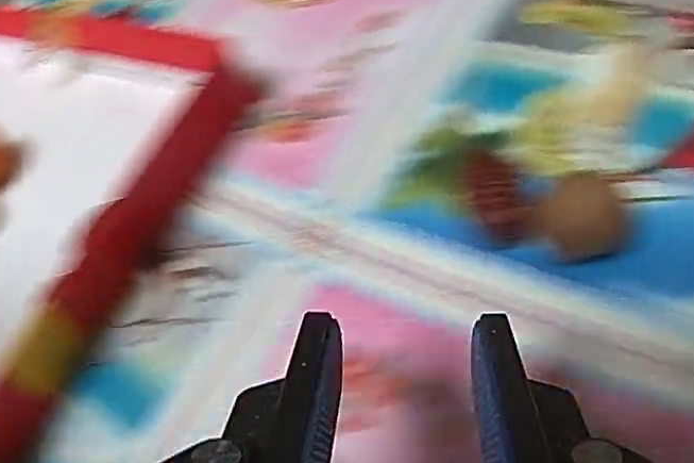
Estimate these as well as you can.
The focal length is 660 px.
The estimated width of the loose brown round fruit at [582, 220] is 23 mm.
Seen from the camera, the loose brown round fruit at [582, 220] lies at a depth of 153 mm.
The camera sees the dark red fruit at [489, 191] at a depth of 172 mm.
